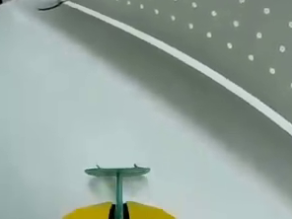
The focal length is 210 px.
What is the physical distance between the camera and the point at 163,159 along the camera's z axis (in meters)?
0.160

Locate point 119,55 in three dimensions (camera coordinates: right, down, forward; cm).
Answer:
(-3.2, -6.7, 25.3)

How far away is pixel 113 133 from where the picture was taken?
0.173m

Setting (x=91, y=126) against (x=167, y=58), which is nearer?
(x=91, y=126)

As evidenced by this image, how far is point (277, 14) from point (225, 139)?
0.122m

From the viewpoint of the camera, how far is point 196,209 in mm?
133

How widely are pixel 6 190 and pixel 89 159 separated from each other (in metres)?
0.073

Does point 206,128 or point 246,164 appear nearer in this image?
point 246,164

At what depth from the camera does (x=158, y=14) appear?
0.791 ft

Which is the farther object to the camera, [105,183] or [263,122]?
[263,122]

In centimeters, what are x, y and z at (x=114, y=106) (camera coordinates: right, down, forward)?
(-2.9, -0.2, 19.4)

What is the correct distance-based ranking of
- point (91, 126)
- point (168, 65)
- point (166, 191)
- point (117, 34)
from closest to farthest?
1. point (166, 191)
2. point (91, 126)
3. point (168, 65)
4. point (117, 34)

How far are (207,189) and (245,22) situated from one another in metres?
0.151

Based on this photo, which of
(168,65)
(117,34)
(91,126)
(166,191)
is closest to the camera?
(166,191)

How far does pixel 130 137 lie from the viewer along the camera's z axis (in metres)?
0.172

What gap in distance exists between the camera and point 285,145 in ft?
0.576

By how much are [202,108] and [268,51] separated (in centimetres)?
8.7

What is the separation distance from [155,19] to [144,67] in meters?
0.070

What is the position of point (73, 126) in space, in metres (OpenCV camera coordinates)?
(-0.063, 0.015, 0.174)

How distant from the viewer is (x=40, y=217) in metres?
0.117

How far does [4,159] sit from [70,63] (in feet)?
0.460

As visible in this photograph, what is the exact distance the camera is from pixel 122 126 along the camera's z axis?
179mm

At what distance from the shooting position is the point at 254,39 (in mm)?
172
